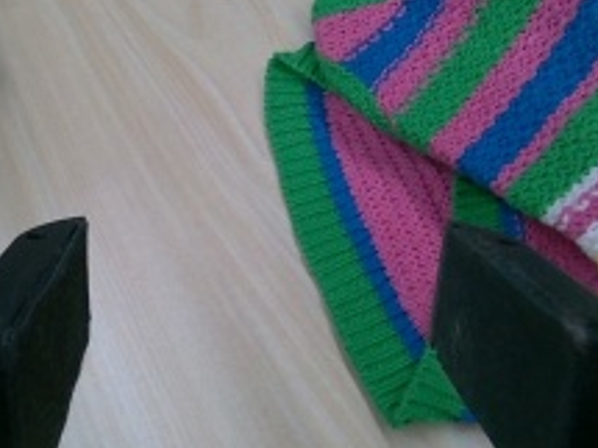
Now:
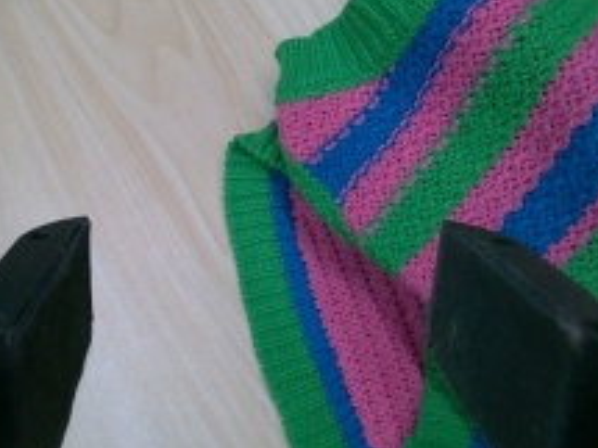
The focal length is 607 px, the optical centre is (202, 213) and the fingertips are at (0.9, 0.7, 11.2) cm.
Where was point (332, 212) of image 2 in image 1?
[366, 100]
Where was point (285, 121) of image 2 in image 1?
[321, 31]
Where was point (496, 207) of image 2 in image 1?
[514, 79]
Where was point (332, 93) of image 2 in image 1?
[363, 6]
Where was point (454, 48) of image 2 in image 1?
out of view
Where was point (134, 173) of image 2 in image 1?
[180, 96]
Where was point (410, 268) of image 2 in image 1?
[438, 138]
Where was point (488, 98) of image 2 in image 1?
out of view
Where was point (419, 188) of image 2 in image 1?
[444, 75]
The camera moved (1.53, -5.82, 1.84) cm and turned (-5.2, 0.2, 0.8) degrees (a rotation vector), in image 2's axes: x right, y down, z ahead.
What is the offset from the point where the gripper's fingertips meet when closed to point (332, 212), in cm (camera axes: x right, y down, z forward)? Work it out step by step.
Same point in image 1: (366, 100)
Lens distortion: small
Corrected for the turn = (366, 100) rotated by (5.2, -0.2, -0.8) degrees = (365, 40)
Disparity in y = 40 - 212 = -172 px
Pixels from centre = 40 - 213 = -173 px
Depth = (focal length * move down - pixels from centre * move ahead) / disparity = (607 * (-5.82) - (-173) * 1.84) / (-172) = (-3532.74 - (-318.32)) / (-172) = -3214.42 / (-172) = 18.7 cm
Right of the camera = (x - centre x) * depth / focal length = (332 - 202) * 18.7 / 607 = 4.0 cm
Down from the camera = (y - centre y) * depth / focal length = (212 - 213) * 18.7 / 607 = 0.0 cm
From the fingertips = (right, down, depth) - fingertips = (4.0, 0.0, 18.7) - (0.9, 0.7, 11.2) = (3.1, -0.7, 7.5) cm
Between the fingers? no
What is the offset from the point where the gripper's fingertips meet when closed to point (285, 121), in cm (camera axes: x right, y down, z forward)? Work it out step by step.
Same point in image 1: (321, 31)
Lens distortion: small
Corrected for the turn = (321, 31) rotated by (5.2, -0.2, -0.8) degrees = (320, -32)
Disparity in y = -32 - 121 = -153 px
Pixels from centre = -32 - 213 = -245 px
Depth = (focal length * move down - pixels from centre * move ahead) / disparity = (607 * (-5.82) - (-245) * 1.84) / (-153) = (-3532.74 - (-450.8)) / (-153) = -3081.94 / (-153) = 20.1 cm
Right of the camera = (x - centre x) * depth / focal length = (285 - 202) * 20.1 / 607 = 2.7 cm
Down from the camera = (y - centre y) * depth / focal length = (121 - 213) * 20.1 / 607 = -3.0 cm
From the fingertips = (right, down, depth) - fingertips = (2.7, -3.0, 20.1) - (0.9, 0.7, 11.2) = (1.8, -3.7, 8.9) cm
Between the fingers? no
